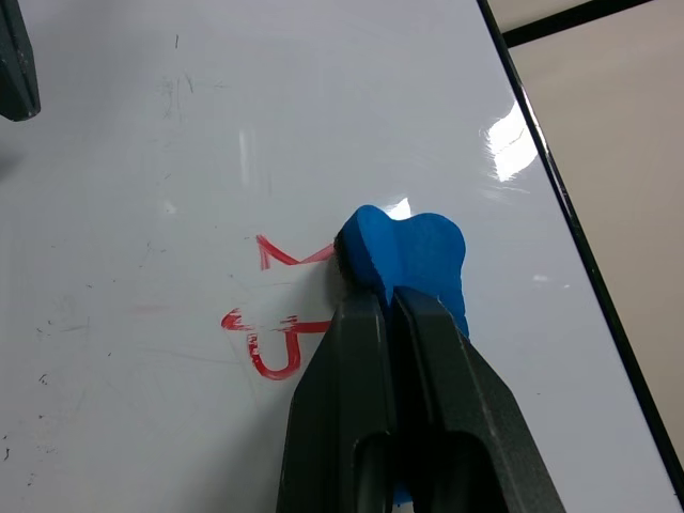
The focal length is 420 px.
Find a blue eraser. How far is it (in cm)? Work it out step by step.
Pixel: (417, 251)
Edge pixels: (342, 237), (459, 278)
Size in pixels = √((459 − 342)² + (278 − 237)²) = 124 px
True size ≈ 3.4 cm
Distance = focal length × true size ÷ size in pixels = 420 × 3.4 ÷ 124 = 11.5 cm
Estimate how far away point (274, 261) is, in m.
0.114
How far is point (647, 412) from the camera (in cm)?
10.8
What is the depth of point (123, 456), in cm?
8.9
